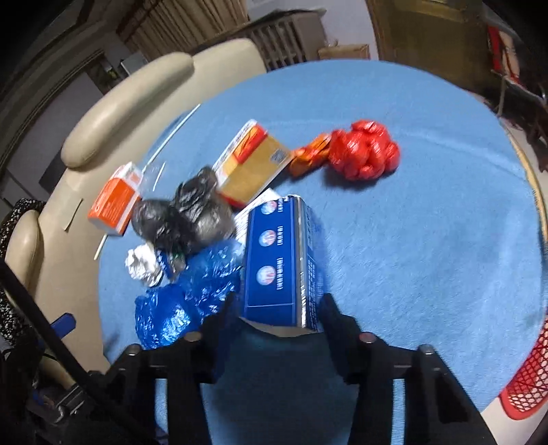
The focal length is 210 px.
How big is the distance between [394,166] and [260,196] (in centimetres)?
13.5

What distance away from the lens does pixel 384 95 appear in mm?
264

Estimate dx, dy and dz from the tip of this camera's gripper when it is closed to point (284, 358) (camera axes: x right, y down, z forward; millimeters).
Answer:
(4, 50, 9)

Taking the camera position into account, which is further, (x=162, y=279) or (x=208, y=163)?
(x=208, y=163)

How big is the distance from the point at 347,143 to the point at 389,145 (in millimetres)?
43

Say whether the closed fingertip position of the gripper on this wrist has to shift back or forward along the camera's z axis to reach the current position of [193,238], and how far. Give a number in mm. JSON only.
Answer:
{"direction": "forward", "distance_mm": 26}

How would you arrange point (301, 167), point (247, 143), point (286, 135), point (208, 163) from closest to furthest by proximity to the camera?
point (247, 143) < point (301, 167) < point (286, 135) < point (208, 163)

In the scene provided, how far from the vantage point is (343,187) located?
196mm

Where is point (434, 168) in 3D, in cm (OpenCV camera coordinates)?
(16.6, -7.7, 16.7)

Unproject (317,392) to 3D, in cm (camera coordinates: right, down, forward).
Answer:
(2.7, 10.5, 11.7)

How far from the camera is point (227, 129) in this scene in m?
0.360

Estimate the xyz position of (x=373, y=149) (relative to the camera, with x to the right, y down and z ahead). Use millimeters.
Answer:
(83, -80, 156)

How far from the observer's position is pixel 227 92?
53.6 cm

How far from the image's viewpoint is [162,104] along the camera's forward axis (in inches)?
19.30

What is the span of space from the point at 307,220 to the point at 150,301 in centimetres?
12.5

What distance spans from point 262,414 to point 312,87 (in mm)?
515

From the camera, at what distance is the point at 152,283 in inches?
8.31

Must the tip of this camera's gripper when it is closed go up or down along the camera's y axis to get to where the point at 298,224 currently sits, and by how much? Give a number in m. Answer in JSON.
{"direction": "up", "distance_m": 0.047}

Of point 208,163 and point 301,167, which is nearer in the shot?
point 301,167

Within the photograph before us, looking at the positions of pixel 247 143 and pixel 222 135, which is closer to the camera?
pixel 247 143

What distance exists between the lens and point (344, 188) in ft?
0.637

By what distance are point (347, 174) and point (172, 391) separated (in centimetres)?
19.5

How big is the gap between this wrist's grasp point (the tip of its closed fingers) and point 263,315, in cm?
2.1

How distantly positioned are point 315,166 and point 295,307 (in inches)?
6.52

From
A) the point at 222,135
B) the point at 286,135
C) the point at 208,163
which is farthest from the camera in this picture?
the point at 222,135

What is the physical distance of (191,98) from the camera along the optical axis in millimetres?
556

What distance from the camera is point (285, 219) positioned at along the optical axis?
0.131 m
